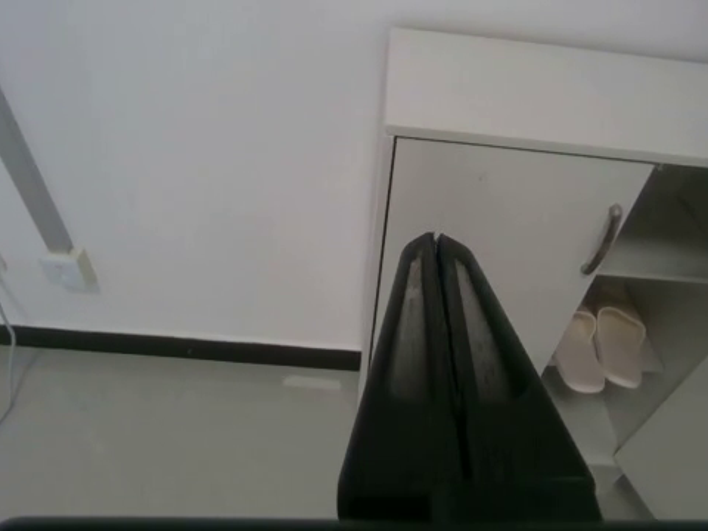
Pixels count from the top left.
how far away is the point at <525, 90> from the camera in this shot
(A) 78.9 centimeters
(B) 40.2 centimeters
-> (B)
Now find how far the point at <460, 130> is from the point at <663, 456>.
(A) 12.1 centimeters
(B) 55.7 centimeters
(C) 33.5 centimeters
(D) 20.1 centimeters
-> (B)
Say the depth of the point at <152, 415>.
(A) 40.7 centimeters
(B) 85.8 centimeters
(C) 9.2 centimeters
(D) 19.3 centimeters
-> (B)
